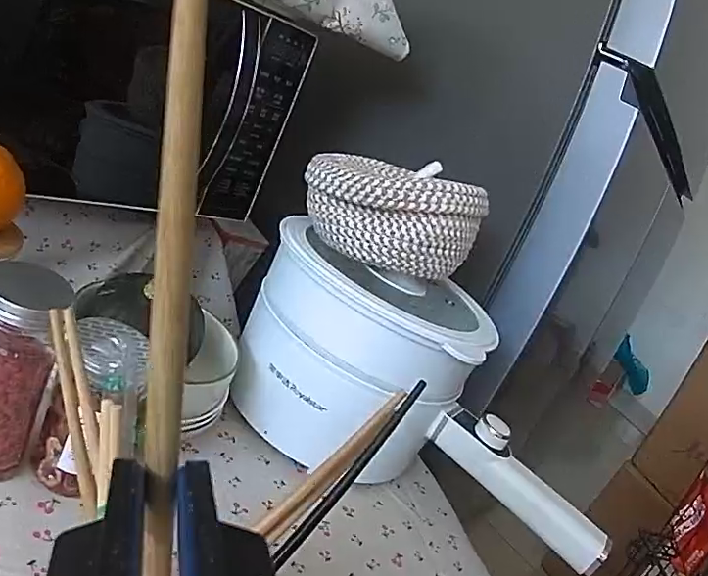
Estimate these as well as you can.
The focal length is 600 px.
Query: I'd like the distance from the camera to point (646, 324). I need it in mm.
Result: Somewhere near 2465 mm.
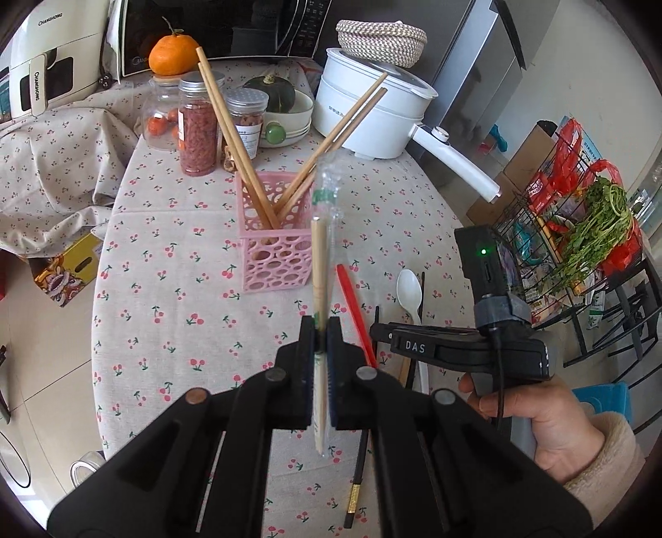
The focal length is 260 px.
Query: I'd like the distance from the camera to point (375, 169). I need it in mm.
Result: Somewhere near 462 mm.
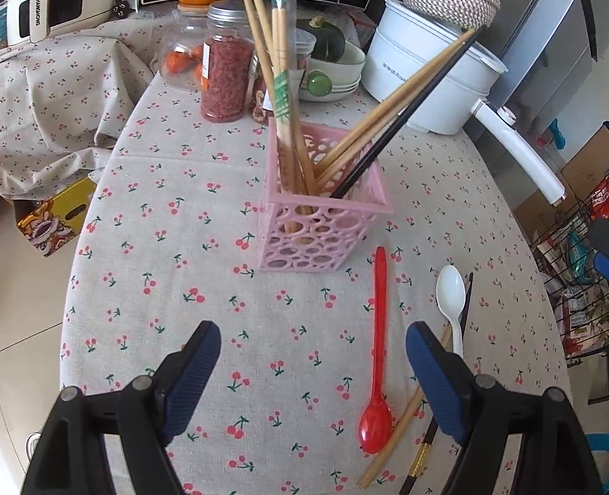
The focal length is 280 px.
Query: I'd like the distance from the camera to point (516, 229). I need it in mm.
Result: Somewhere near 361 mm.
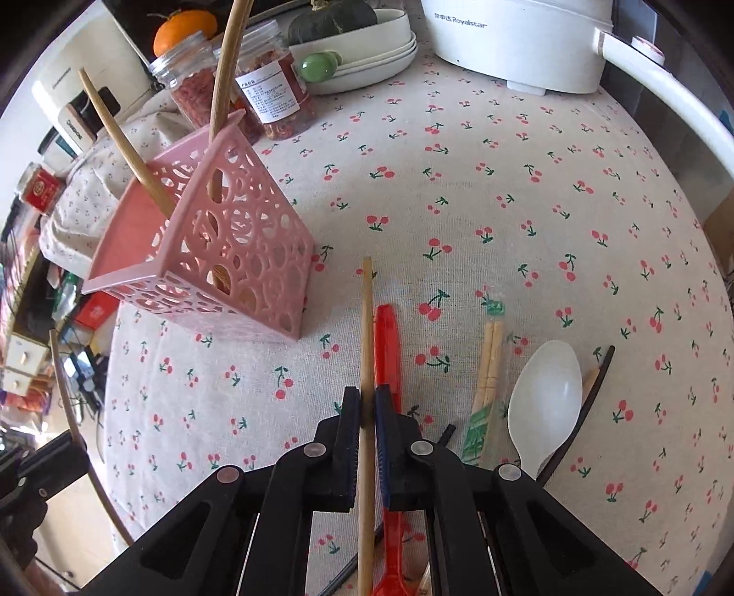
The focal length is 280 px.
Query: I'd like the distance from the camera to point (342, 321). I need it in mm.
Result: Somewhere near 152 mm.
